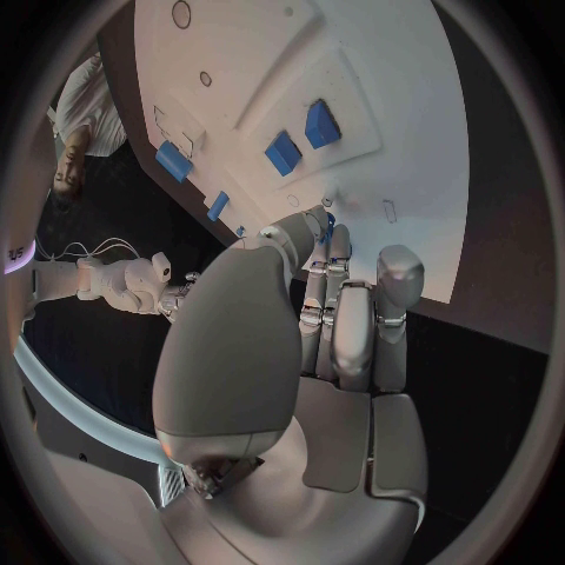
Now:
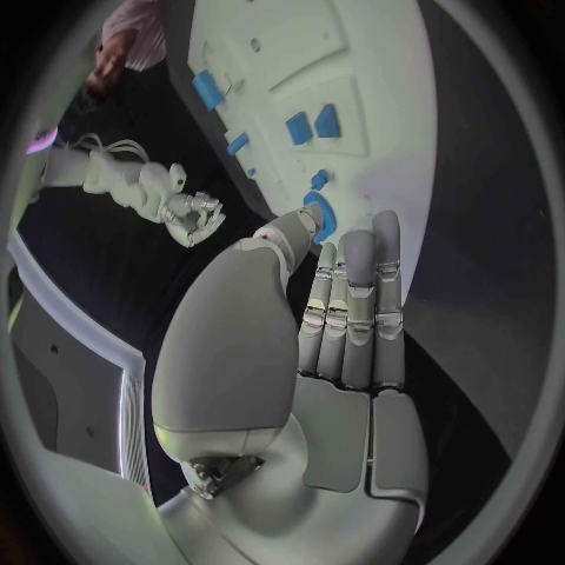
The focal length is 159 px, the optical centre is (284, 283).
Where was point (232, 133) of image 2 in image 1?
[210, 197]
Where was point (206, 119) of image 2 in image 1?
[183, 194]
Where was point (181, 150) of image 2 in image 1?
[168, 232]
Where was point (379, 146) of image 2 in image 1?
[395, 128]
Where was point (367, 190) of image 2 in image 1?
[388, 193]
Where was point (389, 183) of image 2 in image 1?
[415, 172]
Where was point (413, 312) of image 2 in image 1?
[460, 304]
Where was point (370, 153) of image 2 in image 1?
[383, 144]
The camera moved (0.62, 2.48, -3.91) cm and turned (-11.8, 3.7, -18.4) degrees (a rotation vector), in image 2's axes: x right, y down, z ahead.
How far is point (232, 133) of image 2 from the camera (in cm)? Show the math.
Match in image 1: (210, 197)
Lens distortion: too large to triangulate
Depth ≈ 25.6 cm
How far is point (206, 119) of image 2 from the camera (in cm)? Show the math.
Match in image 1: (183, 194)
Lens distortion: too large to triangulate
Depth ≈ 35.9 cm
